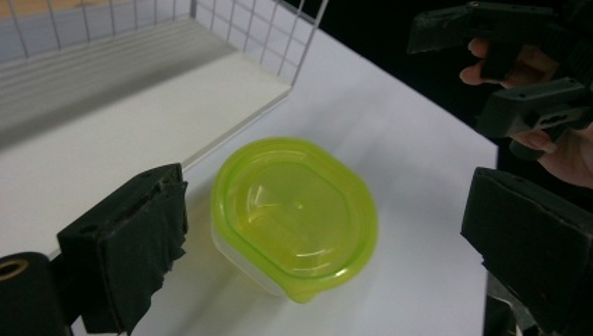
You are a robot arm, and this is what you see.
(1) I need the width of the container located at <294, 213>. In cm, please. Answer in a sentence.
Solution: To fit around the container located at <294, 213>, the fingers should spread 9.9 cm.
(2) depth of the container located at <294, 213>
In cm, please. Answer in a sentence.
Solution: The container located at <294, 213> sits 18.4 cm from the camera.
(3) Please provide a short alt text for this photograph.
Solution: A lidded plastic container sits on a white surface between dark gripper fingers.
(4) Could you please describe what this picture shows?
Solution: The picture shows a plastic container with a translucent yellow-green lid on a white surface beside a white wire-sided rack or basket, with dark gripper fingers at the left and right and part of a person's hand at the upper right.
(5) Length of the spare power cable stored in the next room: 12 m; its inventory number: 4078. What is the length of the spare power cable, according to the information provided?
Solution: The spare power cable is 12 m long.
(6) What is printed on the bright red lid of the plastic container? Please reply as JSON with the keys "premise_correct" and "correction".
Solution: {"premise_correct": false, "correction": "The lid of the plastic container is yellow-green, not bright red."}
